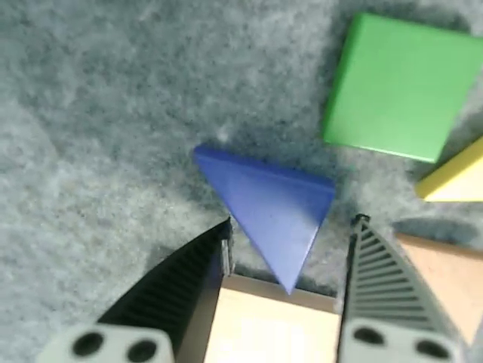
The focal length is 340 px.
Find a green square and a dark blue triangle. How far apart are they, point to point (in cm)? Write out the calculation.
Green square: pixel (400, 87), depth ≈ 9.4 cm
Dark blue triangle: pixel (264, 206), depth ≈ 11.4 cm
Gap across the image ≈ 5.0 cm
Depth gap = 11.4 - 9.4 = 2.0 cm
Total distance = sqrt(gap across the image^2 + depth gap^2) = sqrt(5.0^2 + 2.0^2) = 5.4 cm
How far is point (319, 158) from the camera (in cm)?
11.6
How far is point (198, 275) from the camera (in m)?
0.100
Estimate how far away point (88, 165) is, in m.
0.122
